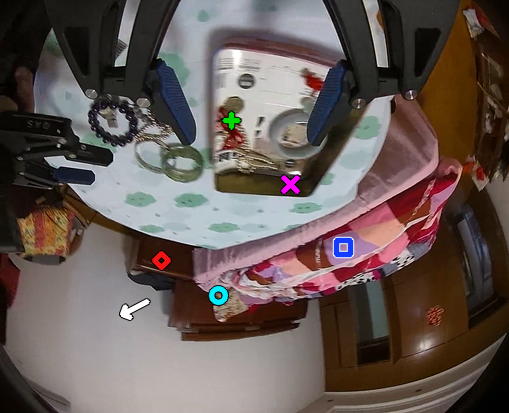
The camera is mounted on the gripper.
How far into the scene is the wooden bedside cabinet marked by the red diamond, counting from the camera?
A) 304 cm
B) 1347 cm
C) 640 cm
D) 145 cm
D)

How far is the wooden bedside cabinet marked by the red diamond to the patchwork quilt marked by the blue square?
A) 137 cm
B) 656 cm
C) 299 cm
A)

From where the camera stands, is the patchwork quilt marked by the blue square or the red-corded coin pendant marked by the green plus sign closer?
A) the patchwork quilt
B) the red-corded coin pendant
B)

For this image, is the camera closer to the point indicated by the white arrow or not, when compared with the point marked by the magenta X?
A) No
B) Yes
A)

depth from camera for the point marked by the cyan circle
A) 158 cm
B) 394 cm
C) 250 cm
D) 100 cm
A)

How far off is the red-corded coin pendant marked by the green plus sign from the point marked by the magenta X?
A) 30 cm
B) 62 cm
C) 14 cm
C)

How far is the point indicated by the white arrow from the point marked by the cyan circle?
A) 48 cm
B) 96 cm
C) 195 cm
B)

